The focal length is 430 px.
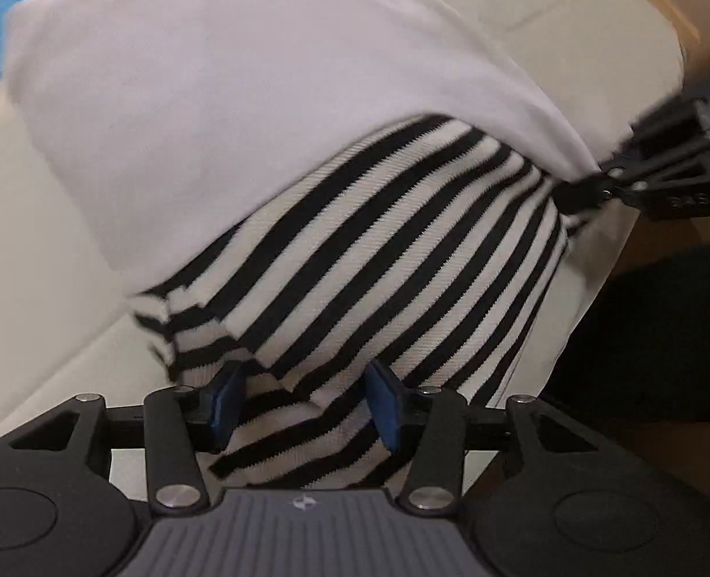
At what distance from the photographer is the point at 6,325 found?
0.542ft

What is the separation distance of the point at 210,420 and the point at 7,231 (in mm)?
189

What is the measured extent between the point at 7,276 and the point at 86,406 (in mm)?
155

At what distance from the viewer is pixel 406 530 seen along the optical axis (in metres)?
0.055

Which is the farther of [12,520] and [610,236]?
[610,236]

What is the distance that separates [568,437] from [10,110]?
318 millimetres

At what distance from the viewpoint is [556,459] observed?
0.069 m

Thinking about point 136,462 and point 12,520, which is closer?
point 12,520

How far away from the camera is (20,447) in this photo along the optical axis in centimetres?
6.4

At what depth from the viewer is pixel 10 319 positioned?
16.7cm

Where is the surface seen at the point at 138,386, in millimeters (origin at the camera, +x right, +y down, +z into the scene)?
(-100, 47, 179)

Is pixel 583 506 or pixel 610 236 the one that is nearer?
pixel 583 506

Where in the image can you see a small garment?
(262, 126)

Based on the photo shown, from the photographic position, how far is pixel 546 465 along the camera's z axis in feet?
0.223

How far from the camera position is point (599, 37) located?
0.351m

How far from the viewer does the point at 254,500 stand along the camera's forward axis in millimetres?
60

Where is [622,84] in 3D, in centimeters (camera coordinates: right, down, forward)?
(27.6, -19.7, 33.3)

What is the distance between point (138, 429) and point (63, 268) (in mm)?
145
